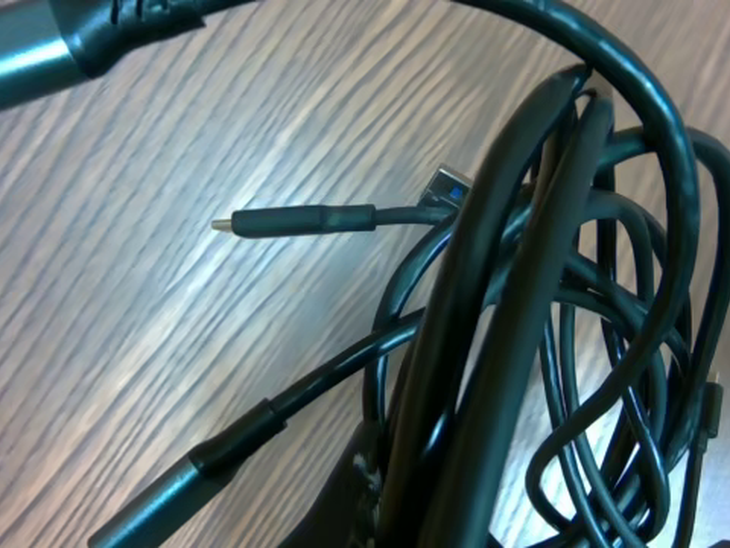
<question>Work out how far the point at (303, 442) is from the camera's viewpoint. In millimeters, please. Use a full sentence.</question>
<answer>The point at (303, 442) is at a depth of 228mm.</answer>
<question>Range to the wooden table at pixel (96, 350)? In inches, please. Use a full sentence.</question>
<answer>The wooden table at pixel (96, 350) is at a depth of 8.8in.</answer>
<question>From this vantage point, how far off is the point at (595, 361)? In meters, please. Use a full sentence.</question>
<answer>The z-distance from the camera to the point at (595, 361) is 0.243m.</answer>
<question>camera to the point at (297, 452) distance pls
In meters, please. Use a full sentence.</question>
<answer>In camera coordinates, the point at (297, 452) has a depth of 0.227m.</answer>
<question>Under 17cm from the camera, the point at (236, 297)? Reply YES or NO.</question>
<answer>NO</answer>
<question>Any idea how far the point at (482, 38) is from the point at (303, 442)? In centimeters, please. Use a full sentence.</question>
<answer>The Euclidean distance from the point at (482, 38) to the point at (303, 442) measures 22.0cm.</answer>
